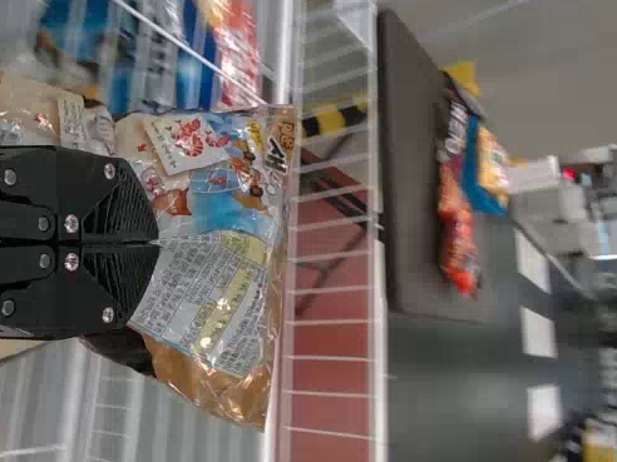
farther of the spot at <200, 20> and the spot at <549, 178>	spot at <549, 178>
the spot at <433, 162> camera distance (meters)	1.35
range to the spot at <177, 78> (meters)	0.41
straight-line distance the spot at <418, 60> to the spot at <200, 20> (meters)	1.06
